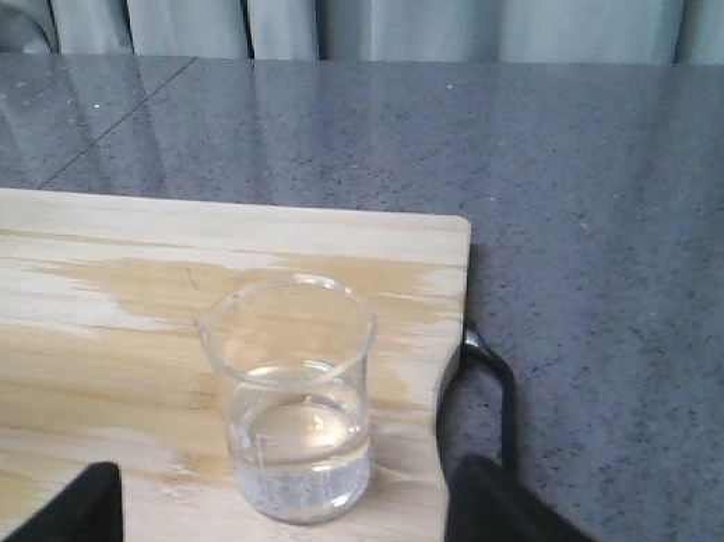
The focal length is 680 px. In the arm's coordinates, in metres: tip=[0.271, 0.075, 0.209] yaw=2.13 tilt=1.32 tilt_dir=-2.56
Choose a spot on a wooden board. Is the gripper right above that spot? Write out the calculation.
Wooden board: pixel (20, 348)
Going straight down, the gripper lands: below the picture
Error right in the picture: about -0.119 m
Error up in the picture: about 0.150 m
Picture right, in the arm's axes = (cos(yaw), sin(yaw)) = (cos(2.13), sin(2.13)) = (-0.531, 0.848)
Picture up, in the arm's axes = (-sin(yaw), cos(yaw)) = (-0.848, -0.531)
Move = error right * picture right + error up * picture up = -0.119 * (-0.531, 0.848) + 0.150 * (-0.848, -0.531) = (-0.064, -0.181) m
Goal = tip + move = (0.271, 0.075) + (-0.064, -0.181) = (0.207, -0.106) m
Distance to move = sqrt((-0.064)^2 + (-0.181)^2) = 0.192 m
Lined up (within 0.02 m)? 0.192 >= 0.02, so no
